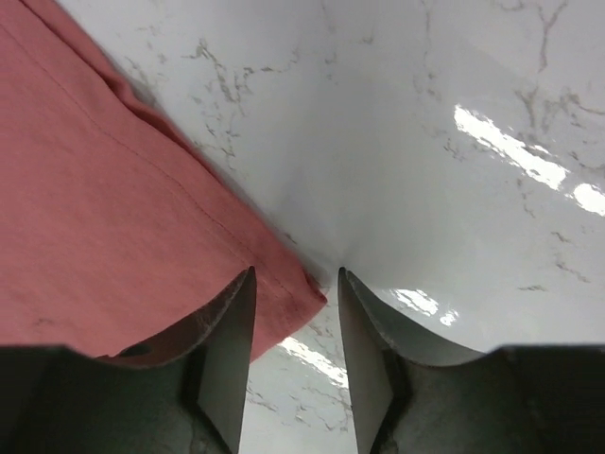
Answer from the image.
**Question:** Could you tell me how far apart point 384,249 and point 40,187 really are? No need to be exact. Reply in plain English.
**Answer:** roughly 16 cm

**Question:** Find the distance between point 146,140 and the camera. No need to be exact. Reply in plain English.
**Answer:** Somewhere near 15 cm.

**Question:** i need the depth for point 389,267
No need to be exact. Reply in plain English.
**Answer:** Roughly 14 cm from the viewpoint.

**Question:** Is point 394,332 or point 40,187 the nearer one? Reply in plain English.
**Answer:** Point 394,332, I think.

**Question:** What distance is point 384,249 from the camera at? No need to be exact. Reply in plain English.
**Answer:** The camera is 14 cm from point 384,249.

